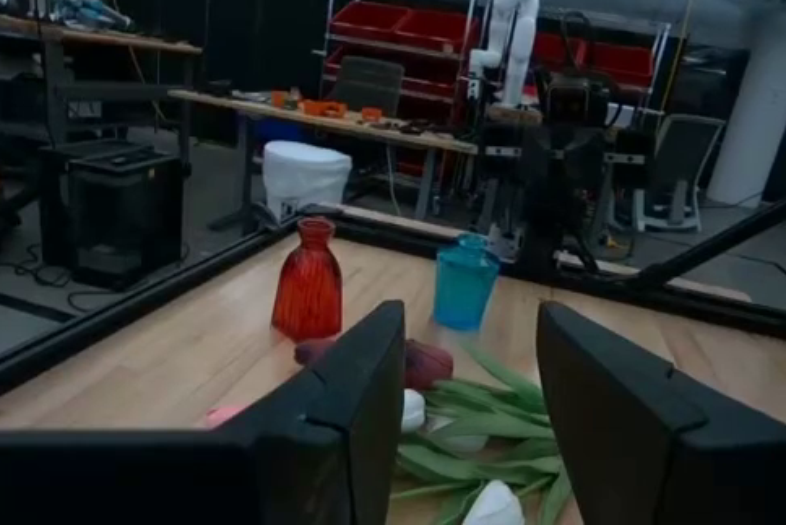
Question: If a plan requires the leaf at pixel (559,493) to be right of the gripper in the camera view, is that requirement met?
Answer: Yes

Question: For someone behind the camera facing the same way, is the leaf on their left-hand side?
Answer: No

